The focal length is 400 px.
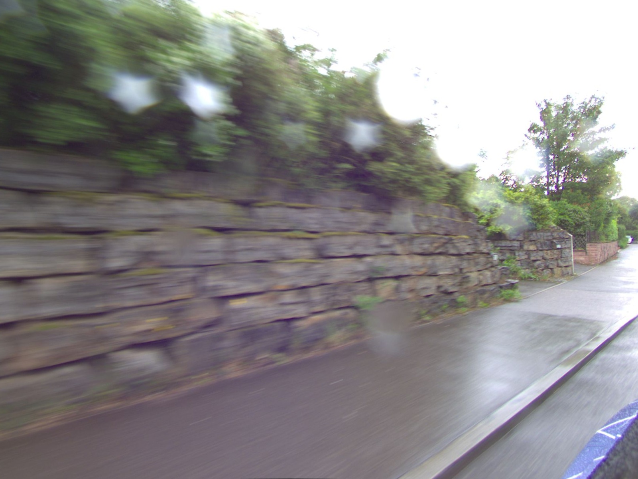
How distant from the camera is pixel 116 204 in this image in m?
3.62

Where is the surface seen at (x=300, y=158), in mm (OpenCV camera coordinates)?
(-268, -1120, 5649)

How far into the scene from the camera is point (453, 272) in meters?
8.44

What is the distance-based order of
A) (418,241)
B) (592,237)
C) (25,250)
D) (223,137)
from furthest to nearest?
(592,237), (418,241), (223,137), (25,250)

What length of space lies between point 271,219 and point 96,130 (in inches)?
85.6

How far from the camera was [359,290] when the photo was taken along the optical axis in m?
5.95

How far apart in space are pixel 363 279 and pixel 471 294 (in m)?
3.52

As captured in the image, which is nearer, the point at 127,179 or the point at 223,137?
the point at 127,179

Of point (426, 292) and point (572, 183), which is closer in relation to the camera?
point (426, 292)

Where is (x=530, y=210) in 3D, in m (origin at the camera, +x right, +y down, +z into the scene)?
(7.94, -1.06, 15.52)

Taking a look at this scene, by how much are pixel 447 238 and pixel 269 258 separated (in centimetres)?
463

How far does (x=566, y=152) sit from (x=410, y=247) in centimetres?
2624

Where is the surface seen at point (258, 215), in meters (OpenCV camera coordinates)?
(-0.76, -0.29, 4.90)

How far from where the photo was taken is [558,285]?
41.9 ft

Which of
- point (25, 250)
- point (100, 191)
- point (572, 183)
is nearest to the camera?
point (25, 250)

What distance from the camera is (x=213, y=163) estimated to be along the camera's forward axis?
4.76 metres

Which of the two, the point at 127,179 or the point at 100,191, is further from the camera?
the point at 127,179

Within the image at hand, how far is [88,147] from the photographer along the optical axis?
393 cm

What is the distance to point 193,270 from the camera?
409cm

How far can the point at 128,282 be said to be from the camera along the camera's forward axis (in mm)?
3562

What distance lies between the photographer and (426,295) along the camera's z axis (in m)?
7.51

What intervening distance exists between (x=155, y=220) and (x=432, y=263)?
5563 mm

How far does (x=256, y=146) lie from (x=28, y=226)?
3107 millimetres
